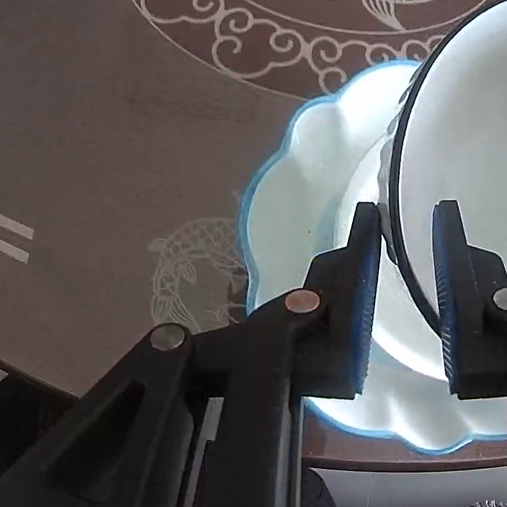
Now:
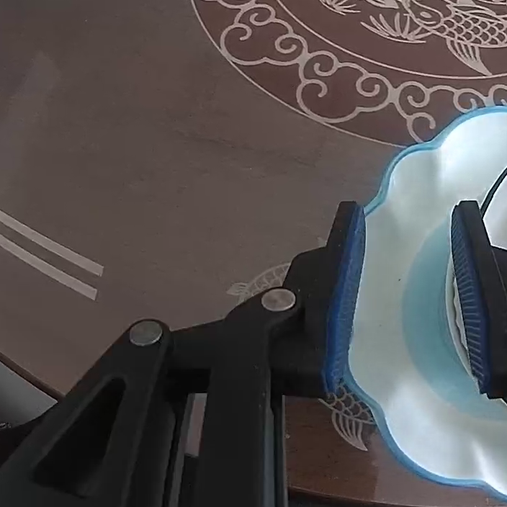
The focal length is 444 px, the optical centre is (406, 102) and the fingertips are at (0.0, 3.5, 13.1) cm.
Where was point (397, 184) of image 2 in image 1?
[300, 136]
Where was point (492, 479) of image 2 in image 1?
[406, 431]
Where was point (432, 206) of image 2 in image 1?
[339, 159]
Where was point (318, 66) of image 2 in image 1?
[234, 23]
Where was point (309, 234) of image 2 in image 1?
[225, 189]
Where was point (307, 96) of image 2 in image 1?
[222, 52]
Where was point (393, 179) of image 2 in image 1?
[296, 131]
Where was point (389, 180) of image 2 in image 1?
[292, 132]
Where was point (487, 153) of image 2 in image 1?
[391, 106]
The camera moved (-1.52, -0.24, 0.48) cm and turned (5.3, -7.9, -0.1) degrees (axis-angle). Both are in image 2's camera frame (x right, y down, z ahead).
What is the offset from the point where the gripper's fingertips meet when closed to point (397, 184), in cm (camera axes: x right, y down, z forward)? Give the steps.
Match in image 1: (300, 136)
Lens distortion: small
Without the rotation = (300, 136) rotated by (-5.3, 7.9, 0.1) degrees = (362, 176)
Disparity in x = 362 - 397 = -35 px
Pixels from centre = 362 - 406 = -44 px
Depth = (focal length × move right - pixels from centre × move ahead) / disparity = (444 × (-1.52) - (-44) × 0.48) / (-35) = (-674.88 - (-21.12)) / (-35) = -653.76 / (-35) = 18.7 cm
Right of the camera = (x - centre x) × depth / focal length = (397 - 406) × 18.7 / 444 = -0.4 cm
Down from the camera = (y - centre y) × depth / focal length = (184 - 102) × 18.7 / 444 = 3.5 cm
Offset = (right, down, depth) - fingertips = (-0.4, 3.5, 18.7) - (0.0, 3.5, 13.1) = (-0.4, 0.0, 5.6) cm
Between the fingers? no
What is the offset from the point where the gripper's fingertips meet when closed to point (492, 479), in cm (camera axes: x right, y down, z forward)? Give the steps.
Match in image 1: (406, 431)
Lens distortion: too large to triangulate
Estimated depth ≈ 12.1 cm
Right of the camera ≈ 3.3 cm
Down from the camera ≈ 14.4 cm
Offset = (right, down, depth) - fingertips = (3.3, 14.4, 12.1) - (0.0, 3.5, 13.1) = (3.3, 10.9, -1.0) cm
Between the fingers? no
